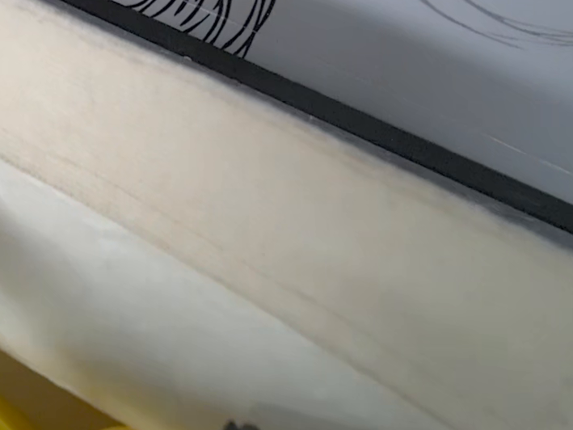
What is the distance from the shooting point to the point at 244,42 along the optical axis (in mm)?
459

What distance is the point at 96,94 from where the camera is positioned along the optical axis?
0.09 meters

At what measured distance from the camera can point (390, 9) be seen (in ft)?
1.32

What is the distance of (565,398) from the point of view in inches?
3.87

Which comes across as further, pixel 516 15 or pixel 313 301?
pixel 516 15

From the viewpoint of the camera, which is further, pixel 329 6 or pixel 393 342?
pixel 329 6

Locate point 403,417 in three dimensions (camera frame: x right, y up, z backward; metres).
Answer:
(0.017, -0.030, -0.105)

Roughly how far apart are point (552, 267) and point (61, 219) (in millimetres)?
79

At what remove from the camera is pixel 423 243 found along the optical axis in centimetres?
9.5

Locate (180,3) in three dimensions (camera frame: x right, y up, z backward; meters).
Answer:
(-0.087, 0.167, -0.445)

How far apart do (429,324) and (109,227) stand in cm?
5.4

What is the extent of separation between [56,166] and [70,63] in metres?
0.02

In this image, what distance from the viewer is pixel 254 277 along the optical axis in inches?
3.93

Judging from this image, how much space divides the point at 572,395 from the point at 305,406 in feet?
0.13

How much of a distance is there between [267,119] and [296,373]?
0.04 m

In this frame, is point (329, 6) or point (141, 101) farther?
point (329, 6)

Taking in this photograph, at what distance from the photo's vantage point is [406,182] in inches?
3.68

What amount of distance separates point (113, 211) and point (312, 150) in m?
0.04

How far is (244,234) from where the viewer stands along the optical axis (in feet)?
0.32

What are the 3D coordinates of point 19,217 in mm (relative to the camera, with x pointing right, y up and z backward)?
(-54, -1, -102)

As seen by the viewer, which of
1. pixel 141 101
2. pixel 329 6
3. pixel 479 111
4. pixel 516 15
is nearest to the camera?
pixel 141 101

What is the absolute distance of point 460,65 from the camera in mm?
424

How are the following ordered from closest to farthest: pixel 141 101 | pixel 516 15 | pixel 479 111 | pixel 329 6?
pixel 141 101 < pixel 516 15 < pixel 329 6 < pixel 479 111
